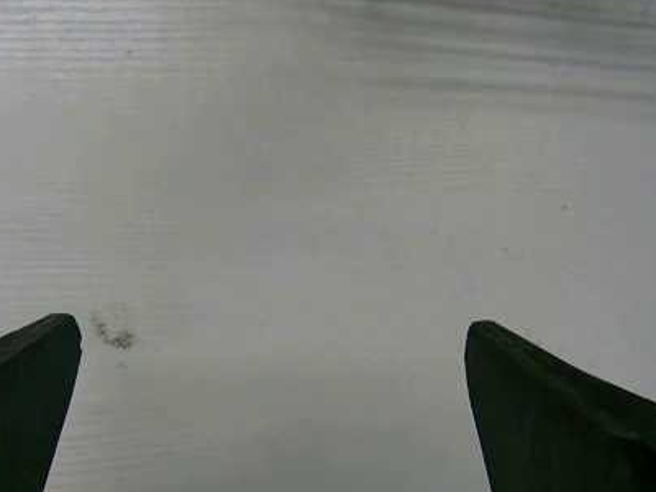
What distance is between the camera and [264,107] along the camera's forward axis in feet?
0.987

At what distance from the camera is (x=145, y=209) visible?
0.951 ft

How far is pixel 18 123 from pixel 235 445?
17.9 cm

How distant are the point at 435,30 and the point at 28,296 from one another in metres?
0.230

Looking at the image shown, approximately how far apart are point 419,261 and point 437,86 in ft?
0.287

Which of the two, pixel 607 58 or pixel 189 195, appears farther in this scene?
pixel 607 58

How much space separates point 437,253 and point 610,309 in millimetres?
108

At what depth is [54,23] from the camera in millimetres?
274

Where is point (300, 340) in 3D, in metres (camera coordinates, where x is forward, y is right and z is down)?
(0.314, -0.013, 0.046)

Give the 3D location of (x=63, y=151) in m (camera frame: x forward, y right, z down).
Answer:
(0.279, -0.118, -0.042)

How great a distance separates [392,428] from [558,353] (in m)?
0.100

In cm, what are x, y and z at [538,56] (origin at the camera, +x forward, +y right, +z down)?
(33.5, 10.8, -9.7)

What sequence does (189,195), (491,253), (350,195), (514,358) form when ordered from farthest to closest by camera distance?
(491,253) > (350,195) > (189,195) > (514,358)

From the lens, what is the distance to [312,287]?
1.027ft

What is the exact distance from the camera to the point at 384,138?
0.317 metres

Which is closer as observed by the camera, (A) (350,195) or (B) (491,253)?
(A) (350,195)

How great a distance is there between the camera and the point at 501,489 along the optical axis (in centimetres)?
12.5

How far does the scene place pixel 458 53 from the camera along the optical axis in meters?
0.324

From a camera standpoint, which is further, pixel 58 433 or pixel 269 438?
pixel 269 438

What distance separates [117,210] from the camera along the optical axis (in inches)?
11.29

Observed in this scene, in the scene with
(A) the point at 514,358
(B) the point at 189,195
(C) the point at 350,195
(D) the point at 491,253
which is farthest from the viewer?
(D) the point at 491,253

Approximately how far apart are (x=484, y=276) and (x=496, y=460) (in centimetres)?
21.5

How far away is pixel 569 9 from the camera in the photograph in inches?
13.30
